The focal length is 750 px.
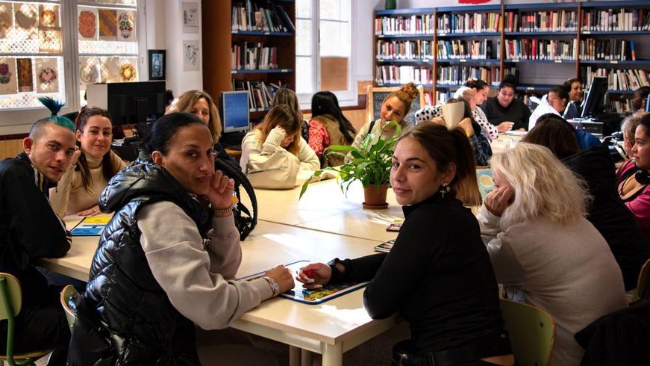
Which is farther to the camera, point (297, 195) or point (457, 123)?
point (457, 123)

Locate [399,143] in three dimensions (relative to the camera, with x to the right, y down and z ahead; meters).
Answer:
(0.22, -0.12, 2.20)

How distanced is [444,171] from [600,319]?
1.93 feet

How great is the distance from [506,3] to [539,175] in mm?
7464

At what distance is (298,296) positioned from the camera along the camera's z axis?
214cm

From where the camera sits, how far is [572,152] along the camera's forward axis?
312cm

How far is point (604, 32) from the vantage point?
830cm

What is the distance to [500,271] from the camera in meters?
2.29

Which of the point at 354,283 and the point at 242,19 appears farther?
the point at 242,19

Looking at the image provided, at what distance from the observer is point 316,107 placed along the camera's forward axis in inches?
229

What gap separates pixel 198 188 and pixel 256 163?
1855 mm

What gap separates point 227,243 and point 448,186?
26.8 inches

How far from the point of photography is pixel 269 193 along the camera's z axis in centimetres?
393

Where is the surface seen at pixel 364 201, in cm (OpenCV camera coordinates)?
(19, 9, 351)

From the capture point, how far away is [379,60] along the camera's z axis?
10170 mm

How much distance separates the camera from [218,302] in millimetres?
1917

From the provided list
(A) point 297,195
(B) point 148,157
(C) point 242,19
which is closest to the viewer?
(B) point 148,157

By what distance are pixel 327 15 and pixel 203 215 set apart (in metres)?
7.65

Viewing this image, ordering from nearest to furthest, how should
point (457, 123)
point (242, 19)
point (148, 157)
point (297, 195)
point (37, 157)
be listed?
point (148, 157) → point (37, 157) → point (297, 195) → point (457, 123) → point (242, 19)

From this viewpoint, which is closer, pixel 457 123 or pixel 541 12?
pixel 457 123

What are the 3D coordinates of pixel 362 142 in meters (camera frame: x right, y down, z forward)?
(0.17, -0.19, 3.49)

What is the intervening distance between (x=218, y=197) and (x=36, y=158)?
0.85 meters

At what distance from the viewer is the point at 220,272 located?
2.28 meters
